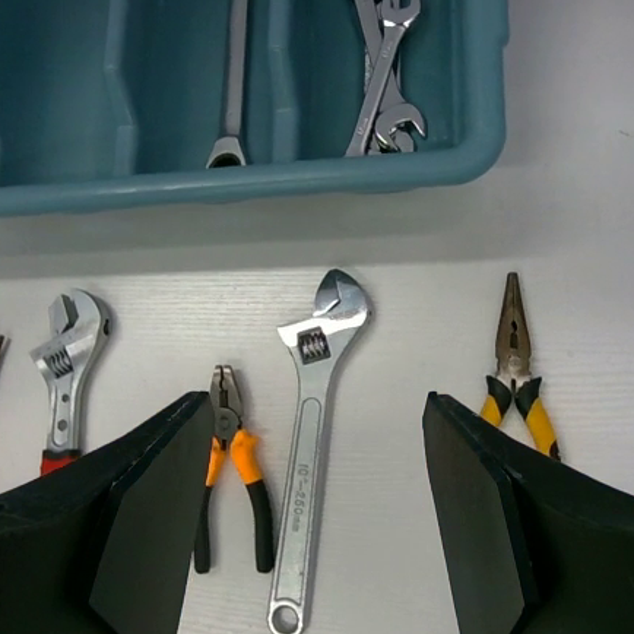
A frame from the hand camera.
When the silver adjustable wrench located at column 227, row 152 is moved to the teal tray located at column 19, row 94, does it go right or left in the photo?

left

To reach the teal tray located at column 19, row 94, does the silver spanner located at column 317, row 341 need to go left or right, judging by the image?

left

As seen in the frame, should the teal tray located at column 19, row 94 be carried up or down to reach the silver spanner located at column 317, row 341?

down

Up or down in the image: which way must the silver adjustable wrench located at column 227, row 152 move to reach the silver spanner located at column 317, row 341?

down

